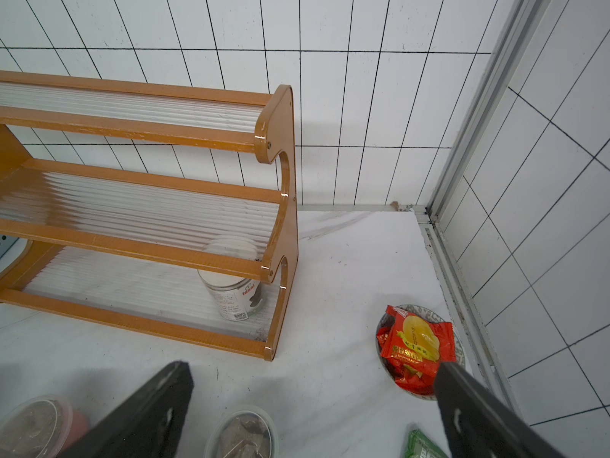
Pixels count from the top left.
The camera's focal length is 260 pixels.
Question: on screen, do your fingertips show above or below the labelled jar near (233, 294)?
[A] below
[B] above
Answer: A

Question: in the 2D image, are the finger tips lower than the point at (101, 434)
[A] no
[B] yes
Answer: A

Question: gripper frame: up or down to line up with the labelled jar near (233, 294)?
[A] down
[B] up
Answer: A

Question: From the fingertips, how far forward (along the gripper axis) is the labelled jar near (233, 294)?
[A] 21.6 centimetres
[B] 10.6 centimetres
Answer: A

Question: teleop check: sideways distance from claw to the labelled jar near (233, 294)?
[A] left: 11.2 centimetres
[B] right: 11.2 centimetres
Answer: A

